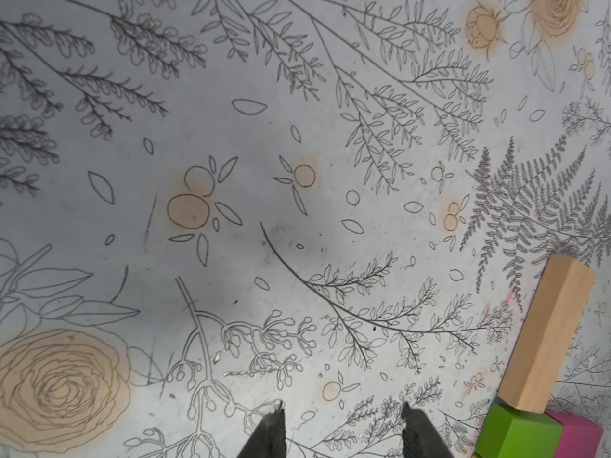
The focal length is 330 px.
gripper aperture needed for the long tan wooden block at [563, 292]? 3.0 centimeters.
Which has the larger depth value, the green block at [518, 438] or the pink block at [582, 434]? The pink block.
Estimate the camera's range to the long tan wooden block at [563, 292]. 18.6 centimeters.
